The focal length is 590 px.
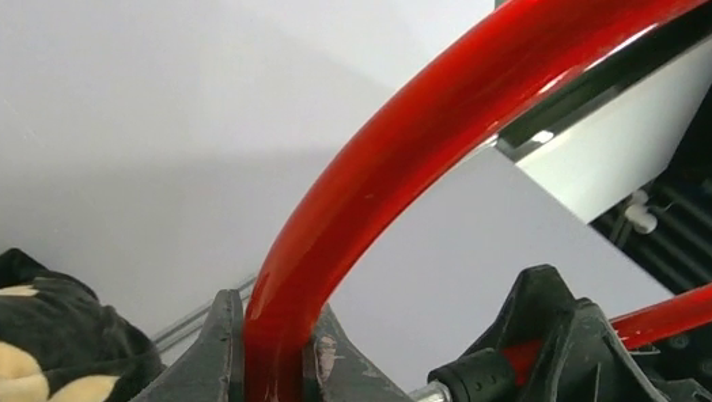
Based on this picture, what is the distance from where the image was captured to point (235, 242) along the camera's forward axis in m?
1.009

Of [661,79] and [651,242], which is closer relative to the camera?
[661,79]

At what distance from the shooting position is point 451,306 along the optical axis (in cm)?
104.6

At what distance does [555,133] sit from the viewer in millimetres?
1669

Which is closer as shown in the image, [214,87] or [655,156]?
[214,87]

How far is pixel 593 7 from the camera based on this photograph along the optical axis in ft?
0.227

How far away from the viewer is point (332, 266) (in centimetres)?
8.9

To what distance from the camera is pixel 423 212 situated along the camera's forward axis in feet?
3.779

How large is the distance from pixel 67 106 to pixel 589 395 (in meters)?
0.635

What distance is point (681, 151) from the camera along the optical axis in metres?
2.406

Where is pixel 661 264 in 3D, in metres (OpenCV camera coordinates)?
(1.371, 0.292, 2.830)

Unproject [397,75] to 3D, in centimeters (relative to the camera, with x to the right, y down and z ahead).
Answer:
(6.3, -20.3, 98.3)

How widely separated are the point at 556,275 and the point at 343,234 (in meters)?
0.141

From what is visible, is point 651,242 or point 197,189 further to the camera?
point 651,242

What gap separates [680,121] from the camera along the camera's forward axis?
2202mm

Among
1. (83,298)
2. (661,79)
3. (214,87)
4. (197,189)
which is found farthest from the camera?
(661,79)

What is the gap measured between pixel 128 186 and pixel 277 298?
2.488 ft

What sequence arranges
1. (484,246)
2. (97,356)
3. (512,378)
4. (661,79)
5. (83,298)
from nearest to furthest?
(512,378) → (97,356) → (83,298) → (484,246) → (661,79)

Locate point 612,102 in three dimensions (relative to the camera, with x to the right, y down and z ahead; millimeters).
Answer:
(694, -268, 1720)

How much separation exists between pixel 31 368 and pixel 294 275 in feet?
1.735

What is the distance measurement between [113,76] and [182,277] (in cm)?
42.2

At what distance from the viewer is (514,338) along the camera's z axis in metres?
0.214

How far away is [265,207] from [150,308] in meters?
0.272
